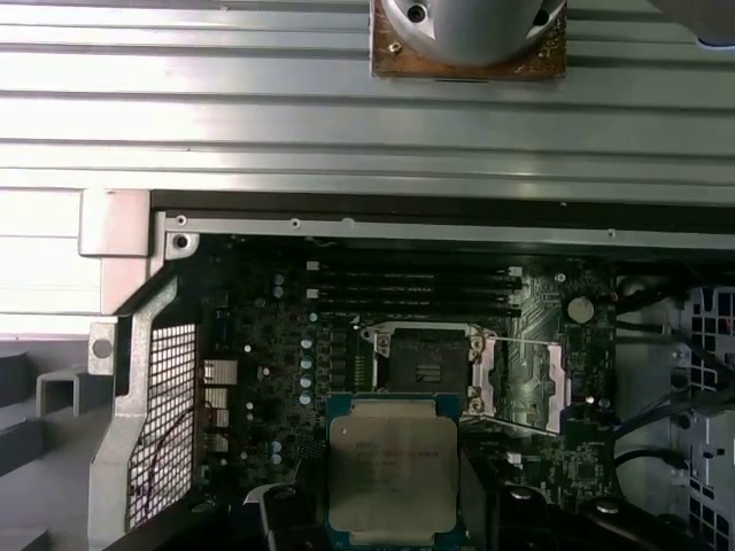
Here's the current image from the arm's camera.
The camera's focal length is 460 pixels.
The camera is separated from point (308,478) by 128 millimeters.
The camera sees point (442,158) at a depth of 373 millimeters.
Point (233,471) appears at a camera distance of 337 millimeters.
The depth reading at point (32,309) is 367 millimeters.
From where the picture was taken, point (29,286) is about 368 millimeters away.
